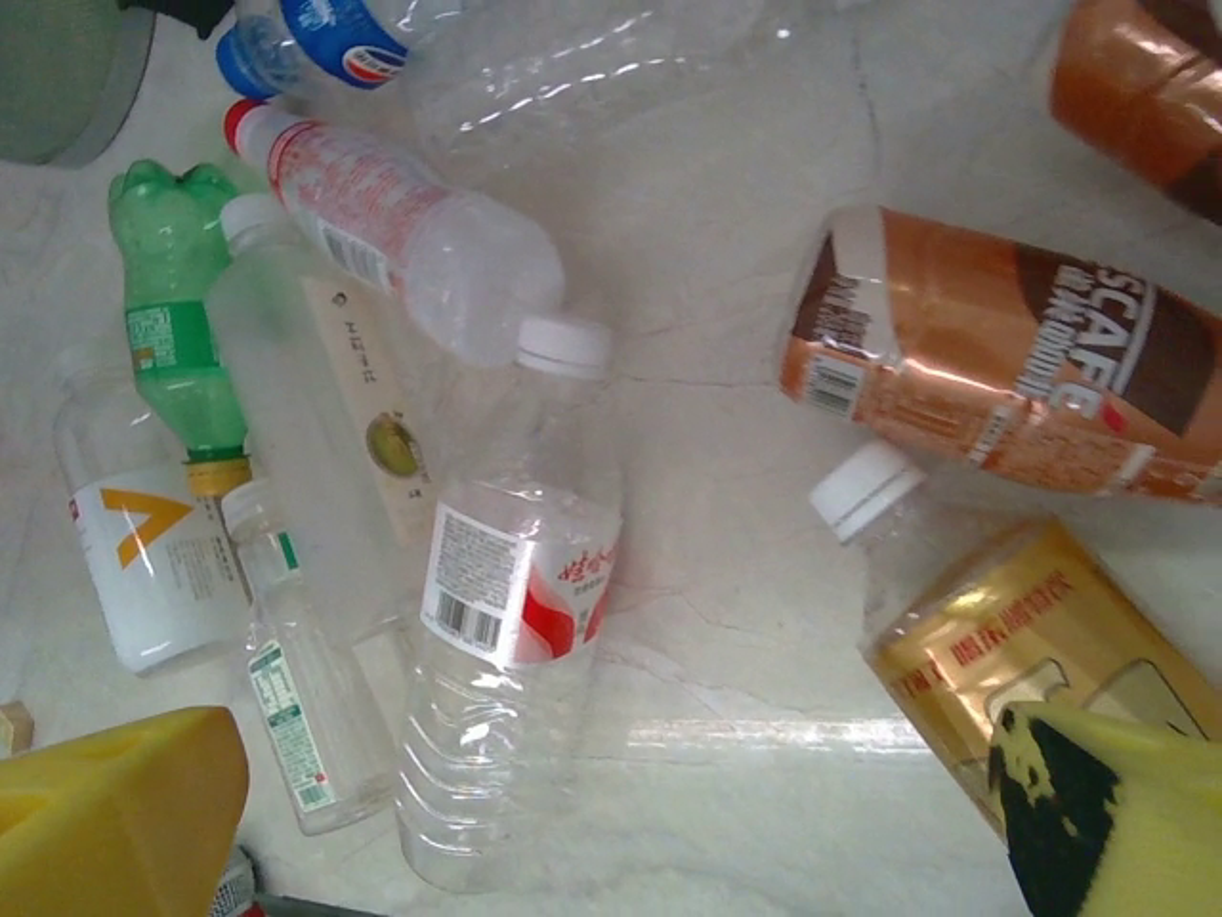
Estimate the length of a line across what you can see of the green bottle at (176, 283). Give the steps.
Physical size: about 12.9 cm
Endpoints: (171, 173), (184, 444)
Size in pixels = sqrt((184 - 171)^2 + (444 - 173)^2) = 271 px
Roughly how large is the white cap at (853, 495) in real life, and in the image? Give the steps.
Physical size: about 2.8 cm
Endpoints: (825, 519), (903, 455)
Size in pixels = sqrt((903 - 825)^2 + (519 - 455)^2) = 101 px
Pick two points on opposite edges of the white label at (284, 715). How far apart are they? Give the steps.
Physical size: about 7.4 cm
Endpoints: (260, 649), (318, 809)
Size in pixels = sqrt((318 - 260)^2 + (809 - 649)^2) = 170 px
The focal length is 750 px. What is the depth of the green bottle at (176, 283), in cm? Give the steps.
Depth = focal length * physical size / size in pixels = 750 * 12.9 / 271 = 35.7 cm
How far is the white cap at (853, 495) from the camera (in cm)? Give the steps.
Depth = focal length * physical size / size in pixels = 750 * 2.8 / 101 = 20.8 cm
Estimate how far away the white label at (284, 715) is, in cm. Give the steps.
Depth = focal length * physical size / size in pixels = 750 * 7.4 / 170 = 32.6 cm
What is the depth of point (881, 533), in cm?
23.7
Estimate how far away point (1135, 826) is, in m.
0.068
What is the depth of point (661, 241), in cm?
27.6
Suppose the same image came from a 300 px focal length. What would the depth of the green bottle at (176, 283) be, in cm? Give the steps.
Depth = focal length * physical size / size in pixels = 300 * 12.9 / 271 = 14.3 cm
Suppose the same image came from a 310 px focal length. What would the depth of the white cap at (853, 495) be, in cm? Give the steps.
Depth = focal length * physical size / size in pixels = 310 * 2.8 / 101 = 8.6 cm
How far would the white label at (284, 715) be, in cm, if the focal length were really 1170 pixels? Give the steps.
Depth = focal length * physical size / size in pixels = 1170 * 7.4 / 170 = 50.9 cm
